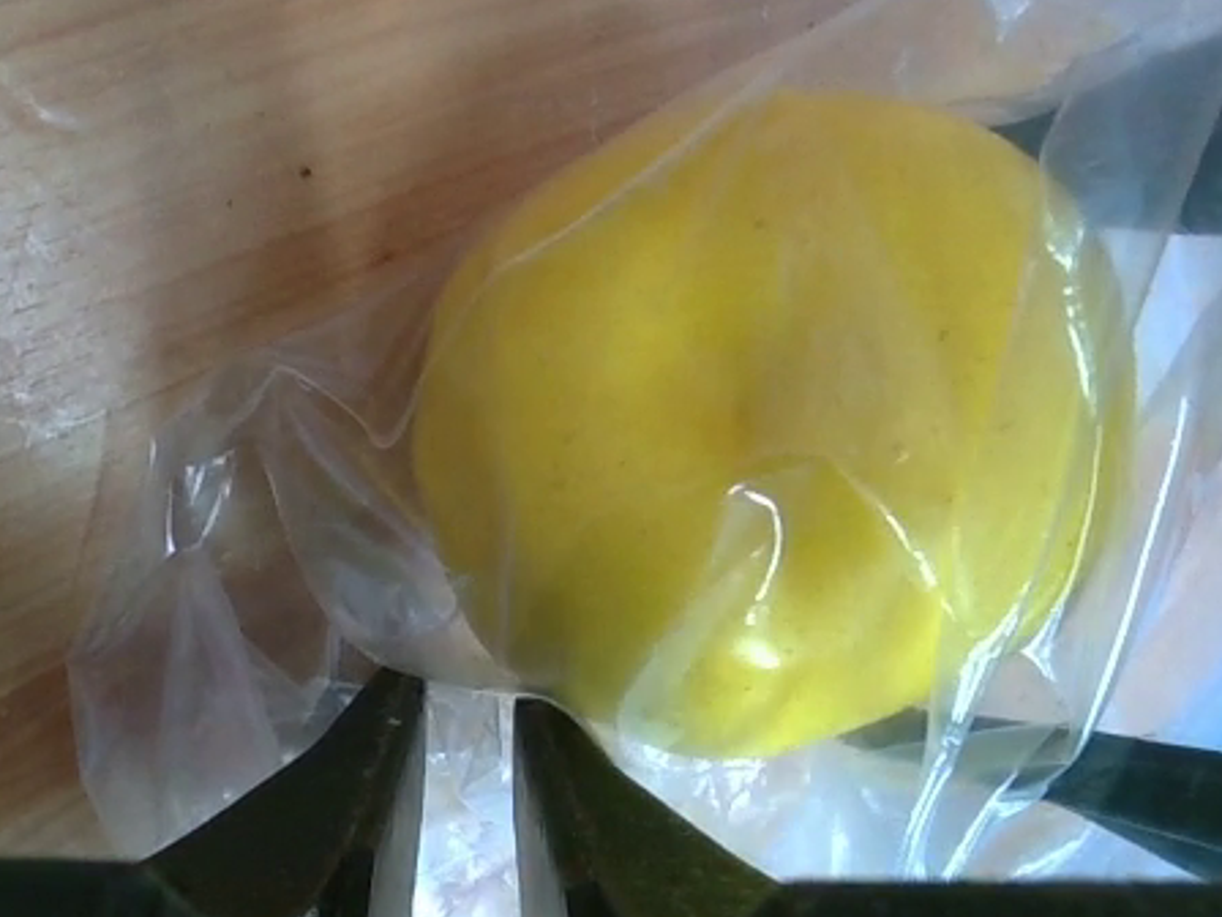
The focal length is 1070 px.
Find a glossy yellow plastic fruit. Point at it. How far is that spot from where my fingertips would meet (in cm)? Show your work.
Where the fingertips would meet: at (461, 691), depth ≈ 14.9 cm
Glossy yellow plastic fruit: at (781, 383), depth ≈ 11.4 cm
Forward = object depth - fingertip depth = 11.4 - 14.9 = -3.5 cm
Right of the fingertips ≈ 3.5 cm
Down from the fingertips ≈ -3.7 cm
Total distance = sqrt(forward^2 + right^2 + down^2) = sqrt((-3.5)^2 + 3.5^2 + (-3.7)^2) = 6.2 cm
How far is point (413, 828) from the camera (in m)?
0.131
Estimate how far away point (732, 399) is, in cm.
11.4
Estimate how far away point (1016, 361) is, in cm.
11.8
